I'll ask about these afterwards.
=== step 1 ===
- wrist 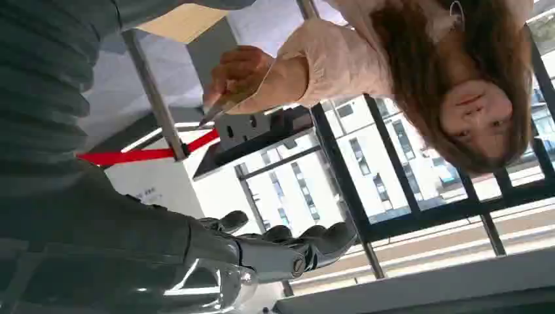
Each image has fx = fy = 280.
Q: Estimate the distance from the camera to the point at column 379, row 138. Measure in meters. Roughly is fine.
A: Depth: 3.6 meters.
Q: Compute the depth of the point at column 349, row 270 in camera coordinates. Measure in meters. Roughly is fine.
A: That's 4.3 meters.
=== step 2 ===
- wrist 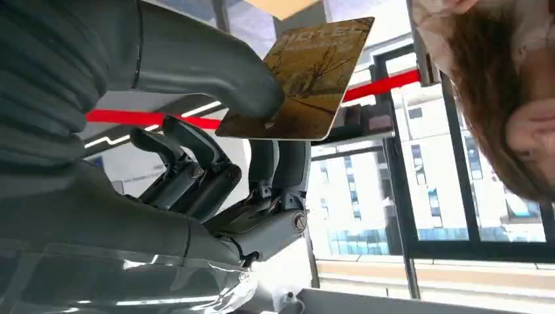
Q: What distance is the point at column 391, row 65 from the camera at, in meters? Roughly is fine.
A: Somewhere near 3.5 meters.
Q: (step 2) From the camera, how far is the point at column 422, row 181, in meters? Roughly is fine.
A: 3.4 meters.
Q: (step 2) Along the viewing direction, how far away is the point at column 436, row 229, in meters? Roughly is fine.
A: Its depth is about 3.4 meters.
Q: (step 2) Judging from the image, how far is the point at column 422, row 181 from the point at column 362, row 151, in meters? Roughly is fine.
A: I get 0.8 meters.
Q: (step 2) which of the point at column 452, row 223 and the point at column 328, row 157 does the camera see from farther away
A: The point at column 328, row 157 is farther.
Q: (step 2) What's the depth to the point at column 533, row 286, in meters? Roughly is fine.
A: Close to 3.3 meters.
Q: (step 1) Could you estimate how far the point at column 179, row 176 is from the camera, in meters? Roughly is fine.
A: 3.3 meters, roughly.
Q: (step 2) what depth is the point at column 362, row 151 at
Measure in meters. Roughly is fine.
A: 3.9 meters, roughly.
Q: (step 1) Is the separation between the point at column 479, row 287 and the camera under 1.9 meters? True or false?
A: false
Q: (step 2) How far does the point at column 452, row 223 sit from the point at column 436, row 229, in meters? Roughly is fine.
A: They're about 0.2 meters apart.
